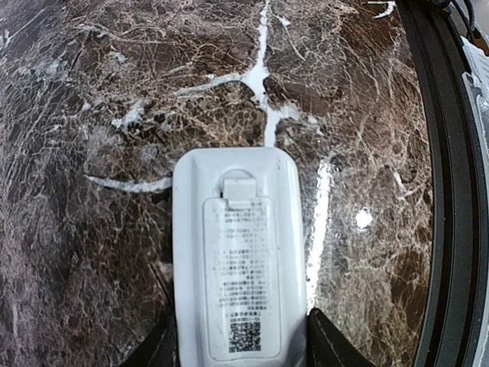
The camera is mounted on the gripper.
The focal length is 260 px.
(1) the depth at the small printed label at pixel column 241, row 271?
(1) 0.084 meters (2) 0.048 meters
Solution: (1)
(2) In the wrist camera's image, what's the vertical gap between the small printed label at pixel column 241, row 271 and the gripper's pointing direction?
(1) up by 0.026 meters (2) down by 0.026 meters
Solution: (1)
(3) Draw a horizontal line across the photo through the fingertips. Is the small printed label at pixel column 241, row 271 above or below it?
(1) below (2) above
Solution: (2)
